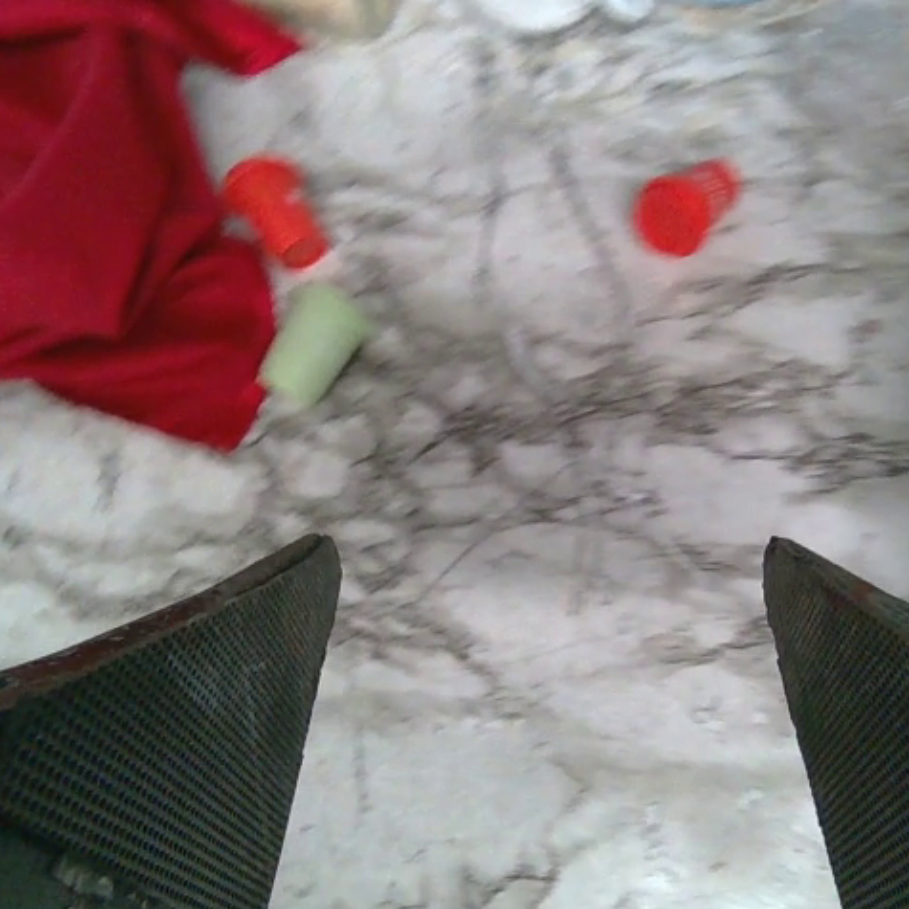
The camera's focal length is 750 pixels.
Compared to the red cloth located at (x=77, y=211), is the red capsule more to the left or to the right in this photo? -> right
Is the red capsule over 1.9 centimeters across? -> Yes.
